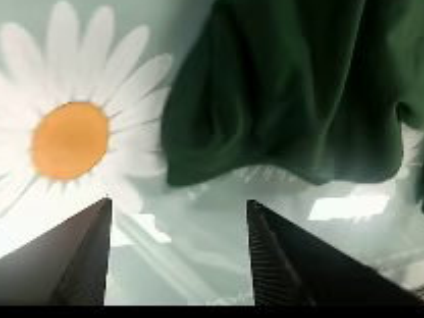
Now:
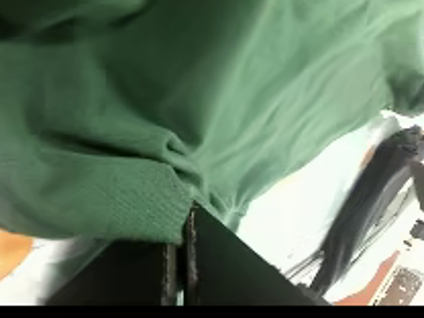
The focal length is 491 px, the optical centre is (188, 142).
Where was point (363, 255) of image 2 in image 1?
out of view
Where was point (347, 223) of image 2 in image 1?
out of view
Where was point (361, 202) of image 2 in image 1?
out of view
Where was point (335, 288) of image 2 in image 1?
out of view
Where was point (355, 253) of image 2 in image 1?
out of view
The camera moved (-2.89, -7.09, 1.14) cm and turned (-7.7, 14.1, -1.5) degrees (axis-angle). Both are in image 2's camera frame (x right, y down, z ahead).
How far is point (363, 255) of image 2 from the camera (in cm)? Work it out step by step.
Match in image 1: out of view, so can't triangulate
Estimated depth ≈ 95.3 cm
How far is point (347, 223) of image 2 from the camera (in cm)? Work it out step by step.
Match in image 1: out of view, so can't triangulate
Estimated depth ≈ 84.3 cm
